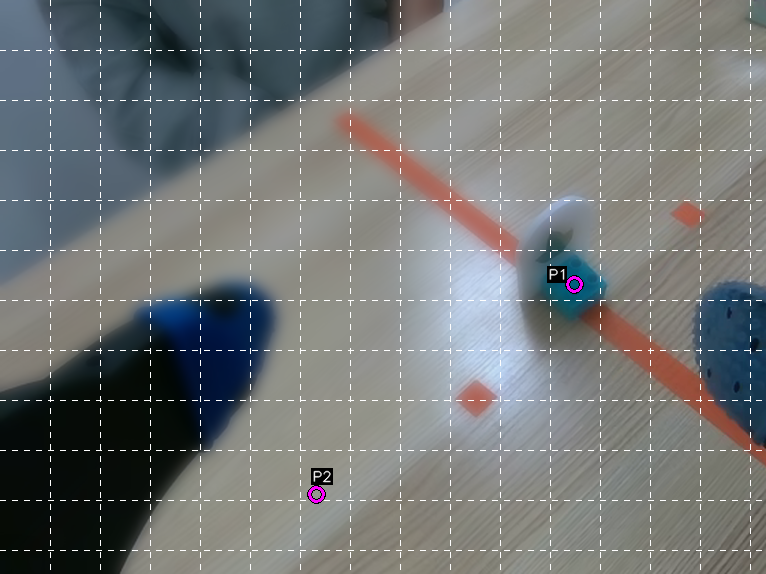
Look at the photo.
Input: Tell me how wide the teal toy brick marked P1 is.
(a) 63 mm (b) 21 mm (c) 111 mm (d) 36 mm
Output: d
